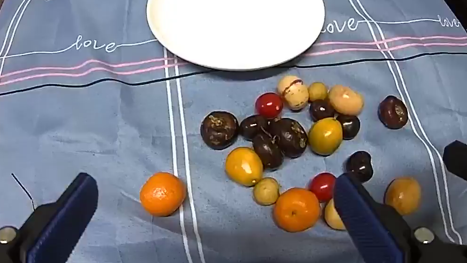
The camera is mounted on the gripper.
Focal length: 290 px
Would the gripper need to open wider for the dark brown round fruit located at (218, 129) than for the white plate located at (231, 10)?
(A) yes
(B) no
B
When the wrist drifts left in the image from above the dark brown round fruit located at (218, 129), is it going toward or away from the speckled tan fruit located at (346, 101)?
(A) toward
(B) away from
B
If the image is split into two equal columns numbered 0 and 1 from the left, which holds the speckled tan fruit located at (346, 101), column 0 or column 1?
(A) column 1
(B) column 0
A
